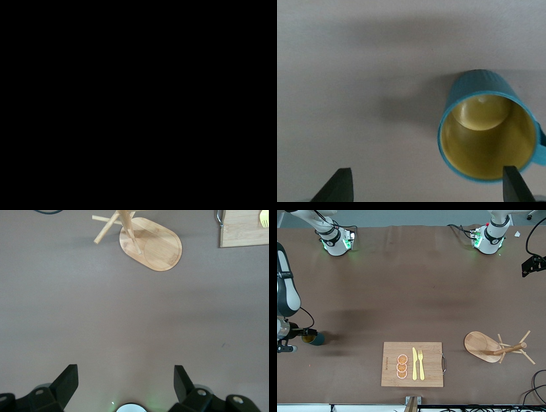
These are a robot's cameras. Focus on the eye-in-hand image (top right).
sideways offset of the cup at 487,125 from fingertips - right by 6.2 cm
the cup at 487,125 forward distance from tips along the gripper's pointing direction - 13.2 cm
